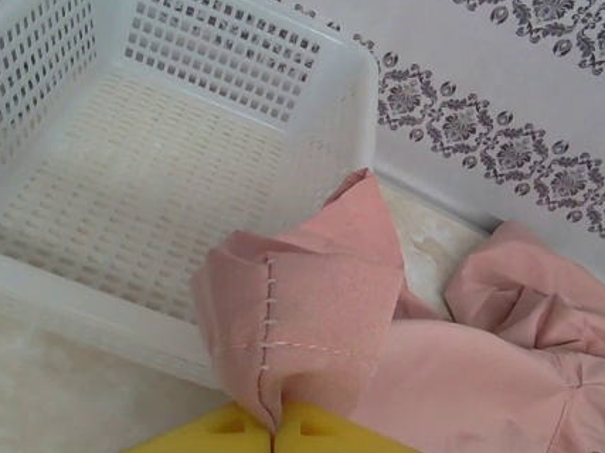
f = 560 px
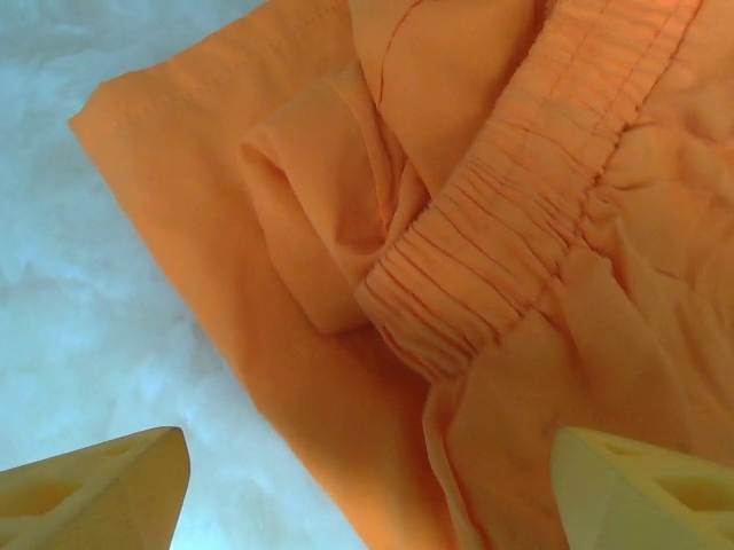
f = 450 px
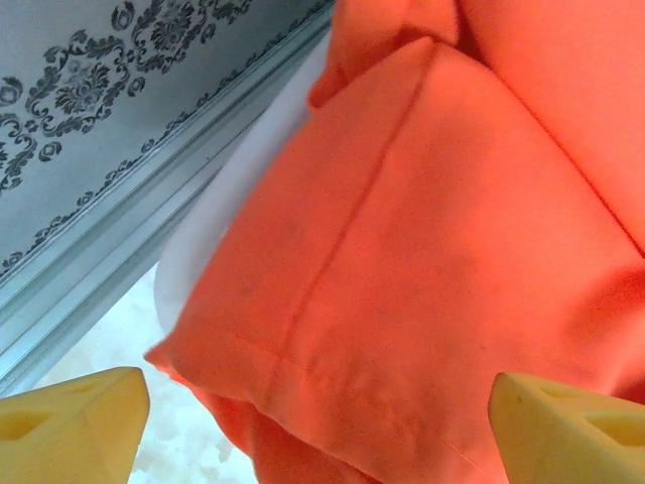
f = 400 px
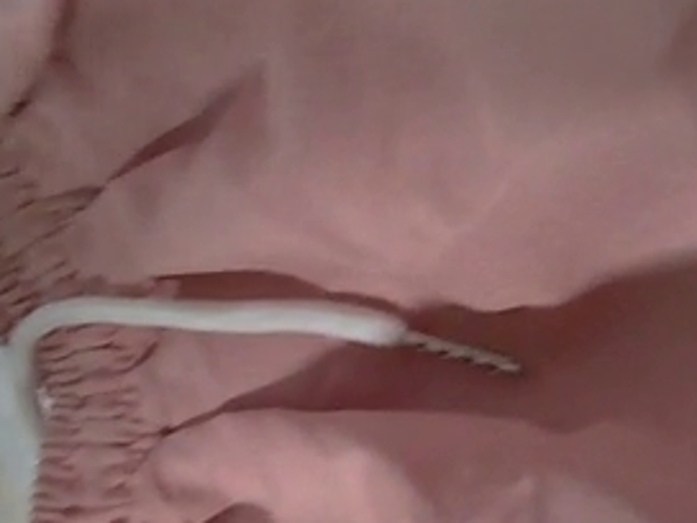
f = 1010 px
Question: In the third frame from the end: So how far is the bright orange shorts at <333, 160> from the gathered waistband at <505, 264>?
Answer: ~6.6 centimeters

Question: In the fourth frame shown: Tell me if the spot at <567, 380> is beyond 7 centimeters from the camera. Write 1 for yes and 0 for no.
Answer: 1

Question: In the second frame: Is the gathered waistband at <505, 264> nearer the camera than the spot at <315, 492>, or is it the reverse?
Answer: the gathered waistband at <505, 264>

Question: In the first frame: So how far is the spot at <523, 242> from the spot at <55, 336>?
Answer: ~39.6 centimeters

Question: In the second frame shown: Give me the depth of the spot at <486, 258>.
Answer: ~13.4 centimeters

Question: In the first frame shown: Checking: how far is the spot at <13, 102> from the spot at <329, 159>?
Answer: ~22.8 centimeters

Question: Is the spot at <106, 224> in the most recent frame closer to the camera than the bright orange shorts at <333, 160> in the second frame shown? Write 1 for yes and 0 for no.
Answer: 0

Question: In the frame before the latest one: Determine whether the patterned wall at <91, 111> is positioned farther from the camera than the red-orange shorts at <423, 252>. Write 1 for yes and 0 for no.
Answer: 1

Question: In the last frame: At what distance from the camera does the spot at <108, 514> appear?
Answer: ~18.6 centimeters

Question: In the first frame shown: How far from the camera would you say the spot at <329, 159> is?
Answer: ~42.4 centimeters

